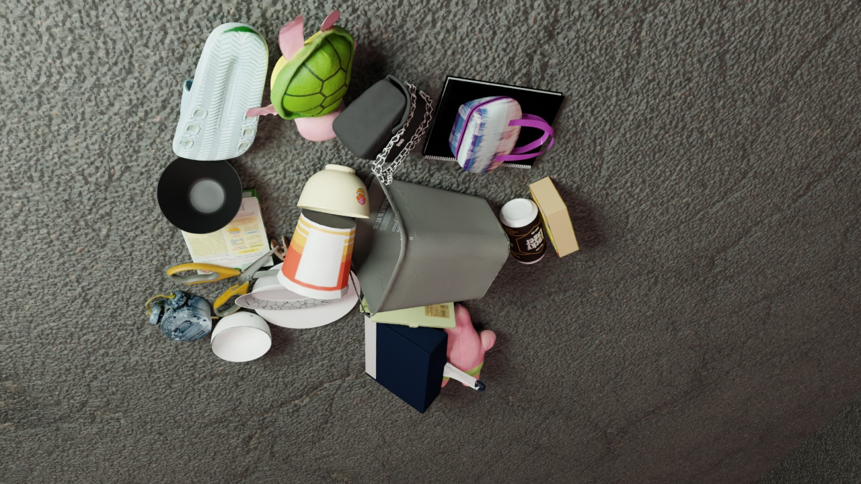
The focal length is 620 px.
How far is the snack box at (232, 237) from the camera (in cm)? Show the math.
Opposite edges: (192, 261), (261, 214)
True size ≈ 14.3 cm
Size in the image = √((261 − 192)² + (261 − 214)²) = 83 px
Distance from the camera = focal length × true size / size in the image = 620 × 14.3 / 83 = 106.8 cm
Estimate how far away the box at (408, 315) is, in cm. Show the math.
Opposite edges: (360, 311), (454, 316)
True size ≈ 19.5 cm
Size in the image = √((454 − 360)² + (316 − 311)²) = 94 px
Distance from the camera = focal length × true size / size in the image = 620 × 19.5 / 94 = 128.6 cm
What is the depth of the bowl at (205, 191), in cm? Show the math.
Opposite edges: (156, 195), (242, 195)
True size ≈ 13.2 cm
Size in the image = 242 − 156 = 86 px
Distance from the camera = focal length × true size / size in the image = 620 × 13.2 / 86 = 95.2 cm
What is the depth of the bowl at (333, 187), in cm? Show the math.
Opposite edges: (296, 204), (369, 204)
True size ≈ 11.7 cm
Size in the image = 369 − 296 = 73 px
Distance from the camera = focal length × true size / size in the image = 620 × 11.7 / 73 = 99.4 cm
